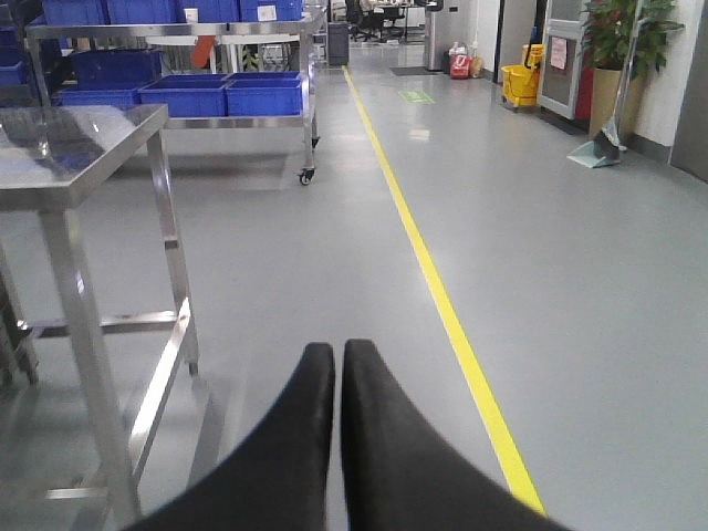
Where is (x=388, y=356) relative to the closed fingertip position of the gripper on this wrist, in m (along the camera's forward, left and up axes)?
(1.539, -0.142, -0.322)

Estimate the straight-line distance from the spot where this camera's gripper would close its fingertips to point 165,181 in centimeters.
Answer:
128.4

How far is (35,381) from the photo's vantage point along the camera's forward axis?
1.575 metres

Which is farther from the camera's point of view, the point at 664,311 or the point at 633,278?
the point at 633,278

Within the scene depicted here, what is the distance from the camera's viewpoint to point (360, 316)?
1.866 m

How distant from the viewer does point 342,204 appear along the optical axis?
2844 mm

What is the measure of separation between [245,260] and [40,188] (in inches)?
58.77

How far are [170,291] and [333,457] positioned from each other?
2.045 meters

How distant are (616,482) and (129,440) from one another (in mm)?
1059

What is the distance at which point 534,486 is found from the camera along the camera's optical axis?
122.8 centimetres

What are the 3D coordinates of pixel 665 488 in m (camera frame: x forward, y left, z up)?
(1.218, -0.716, -0.549)

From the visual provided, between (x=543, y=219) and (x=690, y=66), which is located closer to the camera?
(x=543, y=219)

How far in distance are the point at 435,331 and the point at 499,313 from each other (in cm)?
25.8

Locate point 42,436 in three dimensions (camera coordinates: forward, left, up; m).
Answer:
(1.388, 0.754, -0.493)

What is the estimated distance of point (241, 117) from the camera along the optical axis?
3059 mm

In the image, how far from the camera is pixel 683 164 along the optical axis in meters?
3.186

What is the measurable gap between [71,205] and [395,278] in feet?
4.826

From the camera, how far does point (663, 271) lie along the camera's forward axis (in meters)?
2.143

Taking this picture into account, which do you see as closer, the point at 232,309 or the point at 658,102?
the point at 232,309

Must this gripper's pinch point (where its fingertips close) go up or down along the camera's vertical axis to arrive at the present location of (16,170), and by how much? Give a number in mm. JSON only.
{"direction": "up", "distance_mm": 137}

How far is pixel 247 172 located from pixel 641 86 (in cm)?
251.0

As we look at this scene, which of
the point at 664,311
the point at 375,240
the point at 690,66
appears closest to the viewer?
the point at 664,311

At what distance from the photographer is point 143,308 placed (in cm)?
194.0

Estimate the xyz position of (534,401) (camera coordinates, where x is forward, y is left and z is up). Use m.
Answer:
(1.480, -0.519, -0.432)

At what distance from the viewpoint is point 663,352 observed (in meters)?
1.670

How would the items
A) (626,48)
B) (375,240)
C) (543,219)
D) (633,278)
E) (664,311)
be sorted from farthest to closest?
1. (626,48)
2. (543,219)
3. (375,240)
4. (633,278)
5. (664,311)

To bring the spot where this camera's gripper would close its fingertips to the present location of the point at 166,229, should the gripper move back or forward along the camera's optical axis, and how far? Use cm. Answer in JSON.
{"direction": "forward", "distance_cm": 126.2}
